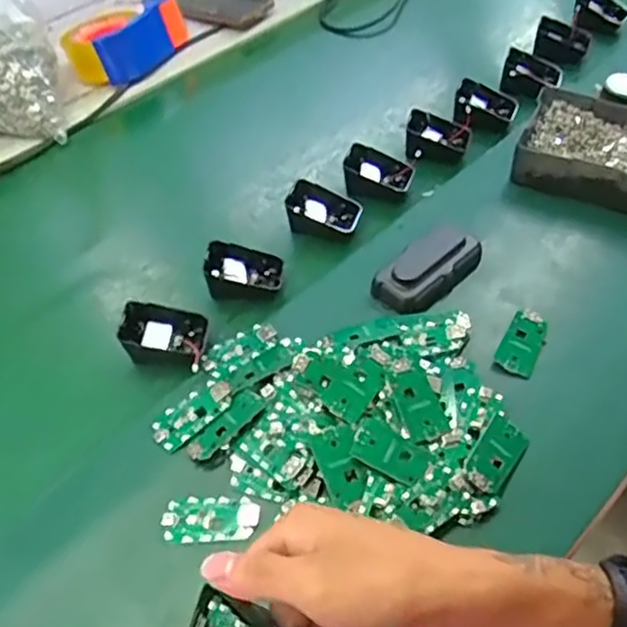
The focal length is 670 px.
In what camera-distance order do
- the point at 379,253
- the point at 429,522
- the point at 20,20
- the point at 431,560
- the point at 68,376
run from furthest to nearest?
the point at 68,376, the point at 20,20, the point at 379,253, the point at 429,522, the point at 431,560

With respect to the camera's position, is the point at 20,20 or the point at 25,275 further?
the point at 25,275

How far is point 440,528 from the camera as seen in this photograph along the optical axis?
0.446m

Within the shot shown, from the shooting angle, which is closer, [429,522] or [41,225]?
[429,522]

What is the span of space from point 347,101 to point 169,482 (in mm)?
695

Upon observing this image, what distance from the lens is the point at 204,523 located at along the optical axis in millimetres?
463

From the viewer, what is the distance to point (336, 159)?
0.728 metres

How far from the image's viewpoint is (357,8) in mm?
1035

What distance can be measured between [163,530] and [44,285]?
0.525m

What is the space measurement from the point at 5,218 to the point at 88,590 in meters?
0.516

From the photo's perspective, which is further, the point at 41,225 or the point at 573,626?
the point at 41,225

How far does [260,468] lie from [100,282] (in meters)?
0.534

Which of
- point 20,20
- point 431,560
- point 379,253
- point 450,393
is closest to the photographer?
point 431,560

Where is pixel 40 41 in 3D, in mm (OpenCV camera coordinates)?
(-314, -314, 787)

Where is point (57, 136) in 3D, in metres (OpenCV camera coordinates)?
(-0.297, -0.205, 0.790)

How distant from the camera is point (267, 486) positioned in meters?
0.478

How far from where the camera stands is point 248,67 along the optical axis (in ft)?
3.134

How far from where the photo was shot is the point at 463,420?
0.492 m

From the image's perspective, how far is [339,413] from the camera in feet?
1.603

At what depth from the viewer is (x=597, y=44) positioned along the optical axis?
34.58 inches

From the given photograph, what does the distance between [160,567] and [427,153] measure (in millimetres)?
474

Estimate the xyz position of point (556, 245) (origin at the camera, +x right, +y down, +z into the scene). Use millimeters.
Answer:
(230, -64, 619)

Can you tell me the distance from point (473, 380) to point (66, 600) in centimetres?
32.7
